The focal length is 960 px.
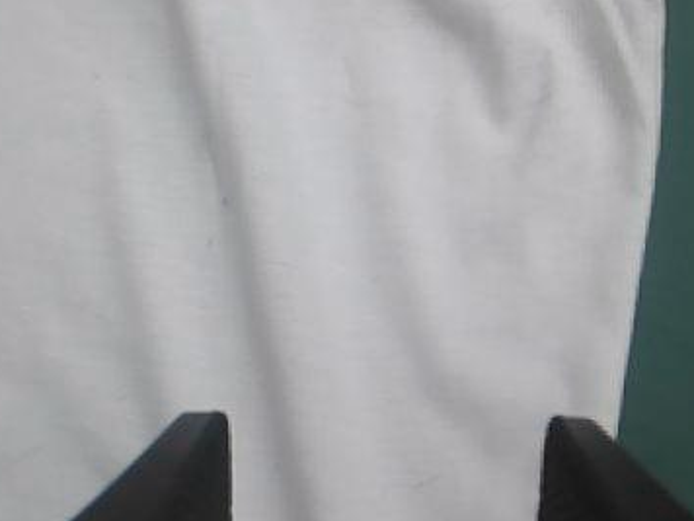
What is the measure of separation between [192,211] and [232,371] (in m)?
0.06

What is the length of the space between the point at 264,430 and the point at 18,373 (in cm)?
8.9

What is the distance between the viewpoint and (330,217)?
0.30 metres

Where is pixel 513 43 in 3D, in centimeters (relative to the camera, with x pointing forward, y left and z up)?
(31.5, -5.5, 7.2)

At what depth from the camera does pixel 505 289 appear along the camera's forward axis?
0.950ft

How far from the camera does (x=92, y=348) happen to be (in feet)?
1.03

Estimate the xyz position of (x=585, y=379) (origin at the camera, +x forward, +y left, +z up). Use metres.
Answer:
(0.285, -0.071, -0.035)

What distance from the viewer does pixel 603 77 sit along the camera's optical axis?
30.9cm

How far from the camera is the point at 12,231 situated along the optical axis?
1.094ft

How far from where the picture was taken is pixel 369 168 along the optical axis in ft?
1.01

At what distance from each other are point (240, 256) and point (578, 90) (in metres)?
0.12

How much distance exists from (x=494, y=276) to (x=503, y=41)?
3.21 inches

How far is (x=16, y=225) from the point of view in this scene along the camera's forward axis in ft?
1.09

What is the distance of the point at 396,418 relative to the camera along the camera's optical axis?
283mm

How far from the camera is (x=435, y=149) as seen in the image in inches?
12.02

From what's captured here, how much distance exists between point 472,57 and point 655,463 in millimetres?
139

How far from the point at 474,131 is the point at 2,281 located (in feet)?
0.54

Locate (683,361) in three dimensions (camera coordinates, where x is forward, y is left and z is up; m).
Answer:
(0.284, -0.100, -0.030)
